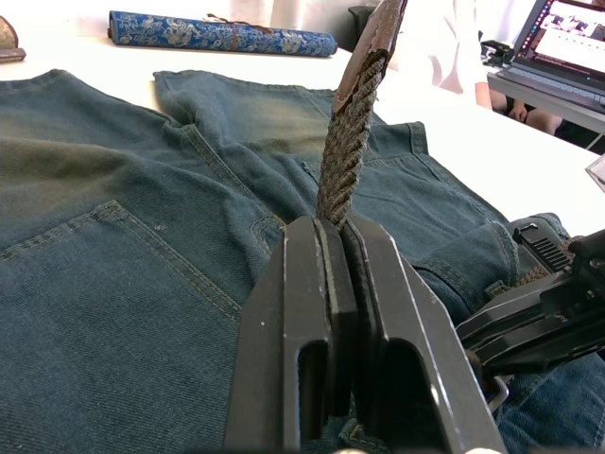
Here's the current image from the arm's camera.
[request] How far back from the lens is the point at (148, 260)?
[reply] 21.4 cm.
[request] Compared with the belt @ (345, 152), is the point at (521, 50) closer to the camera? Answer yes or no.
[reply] No.
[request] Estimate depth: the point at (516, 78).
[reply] 115.9 cm.
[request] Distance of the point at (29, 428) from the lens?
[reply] 13.2 cm.
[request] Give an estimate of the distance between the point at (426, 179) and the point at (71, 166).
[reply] 32.2 cm.
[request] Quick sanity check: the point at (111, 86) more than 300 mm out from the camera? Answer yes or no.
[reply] Yes.
